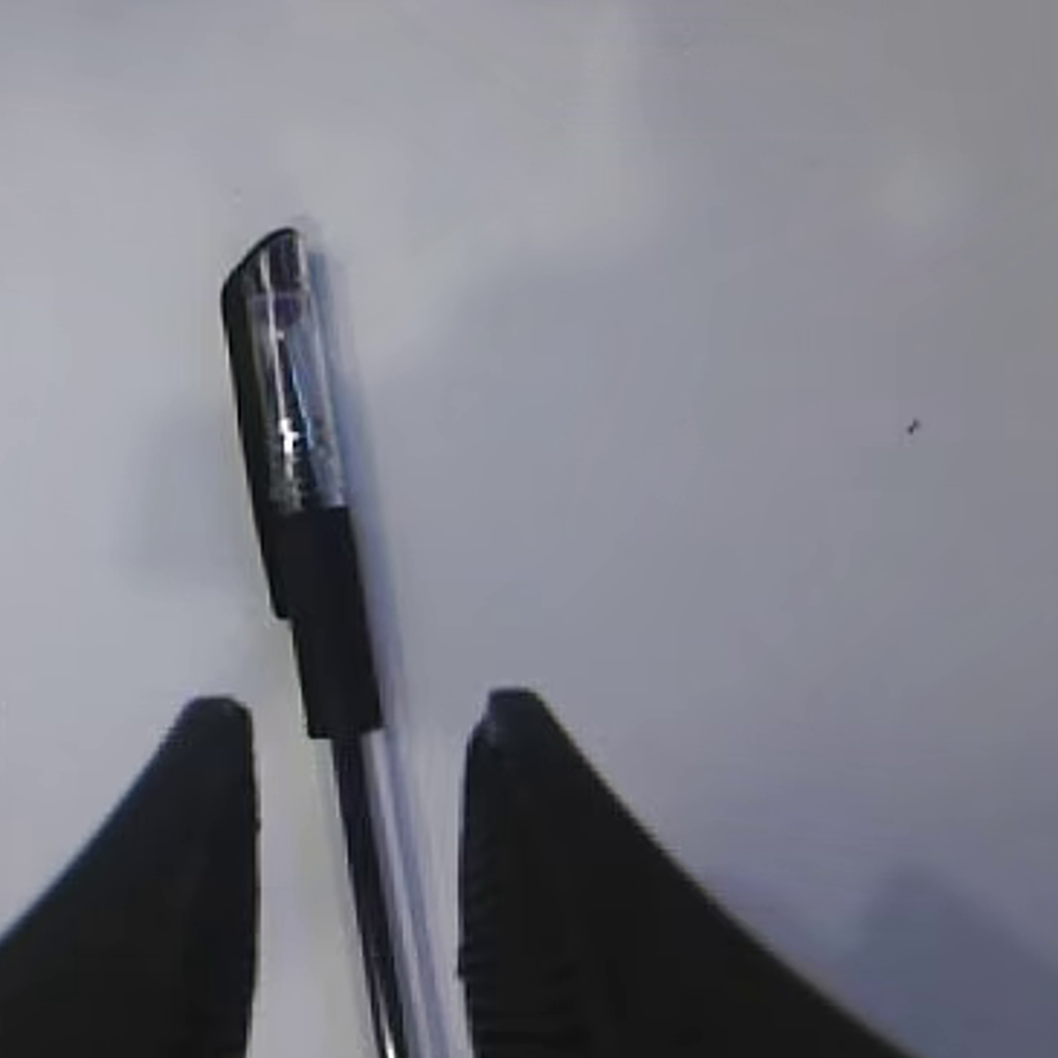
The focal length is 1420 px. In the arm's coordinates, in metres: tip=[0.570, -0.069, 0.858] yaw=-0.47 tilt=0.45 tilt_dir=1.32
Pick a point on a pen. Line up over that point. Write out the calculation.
Pen: pixel (314, 581)
Where the gripper would land: (396, 629)
Gap right in the image ≈ -0.010 m
Gap up in the image ≈ 0.007 m
Image right, in the arm's axes = (cos(yaw), sin(yaw)) = (cos(-0.47), sin(-0.47)) = (0.892, -0.453)
Image up, in the arm's axes = (-sin(yaw), cos(yaw)) = (0.453, 0.892)
Move = gap right × image right + gap up × image up = -0.010 × (0.892, -0.453) + 0.007 × (0.453, 0.892) = (-0.006, 0.011) m
Goal = tip + move = (0.570, -0.069) + (-0.006, 0.011) = (0.564, -0.058) m
Length of the move = √((-0.006)² + 0.011²) = 0.013 m
Lined up already (within 0.02 m)? 0.013 < 0.02, so yes
